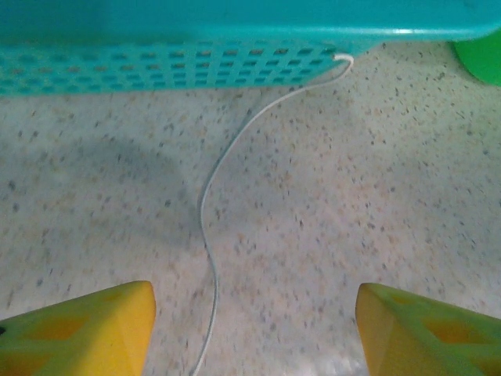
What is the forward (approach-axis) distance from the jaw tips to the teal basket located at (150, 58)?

It's 6.2 cm.

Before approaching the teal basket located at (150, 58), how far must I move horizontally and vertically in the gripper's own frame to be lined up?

You'd move 4.2 cm to the left and 6.4 cm up.

